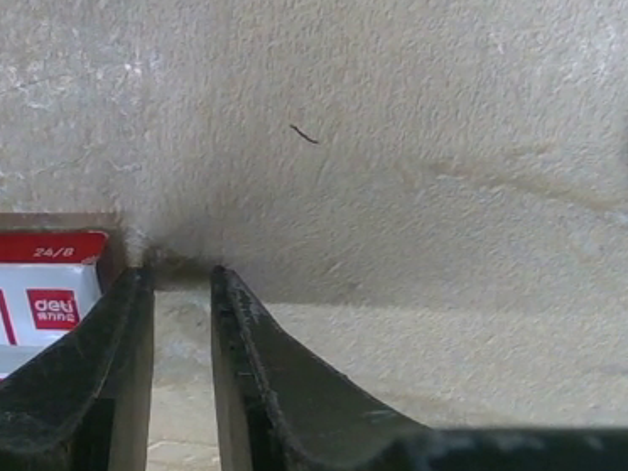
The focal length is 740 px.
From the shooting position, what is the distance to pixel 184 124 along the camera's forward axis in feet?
0.424

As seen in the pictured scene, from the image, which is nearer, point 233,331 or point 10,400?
point 10,400

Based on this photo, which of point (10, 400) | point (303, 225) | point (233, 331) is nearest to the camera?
point (10, 400)

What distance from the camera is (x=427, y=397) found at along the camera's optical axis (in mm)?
167

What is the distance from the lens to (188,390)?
169 mm

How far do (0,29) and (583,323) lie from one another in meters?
0.122

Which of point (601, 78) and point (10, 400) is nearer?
point (10, 400)

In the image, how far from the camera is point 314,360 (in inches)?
4.02

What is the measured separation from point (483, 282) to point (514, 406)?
35mm

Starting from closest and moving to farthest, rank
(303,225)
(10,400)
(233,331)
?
(10,400) < (233,331) < (303,225)

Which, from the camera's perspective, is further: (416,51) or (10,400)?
(416,51)

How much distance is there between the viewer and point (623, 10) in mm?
118

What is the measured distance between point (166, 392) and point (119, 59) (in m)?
0.082

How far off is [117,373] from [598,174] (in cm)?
8.8

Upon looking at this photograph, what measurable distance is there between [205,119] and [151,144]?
0.012 metres

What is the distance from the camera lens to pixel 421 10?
11.7 cm

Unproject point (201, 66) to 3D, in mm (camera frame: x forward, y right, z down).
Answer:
(123, -19, -29)

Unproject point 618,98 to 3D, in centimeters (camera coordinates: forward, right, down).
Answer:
(12.6, 4.8, -2.2)

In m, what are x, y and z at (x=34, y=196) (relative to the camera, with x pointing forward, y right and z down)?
(0.139, -0.056, -0.008)

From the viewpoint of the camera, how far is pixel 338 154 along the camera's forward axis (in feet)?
0.435

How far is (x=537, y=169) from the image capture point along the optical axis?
0.439 feet

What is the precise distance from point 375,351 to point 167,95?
7.0cm

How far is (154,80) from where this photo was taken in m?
0.124
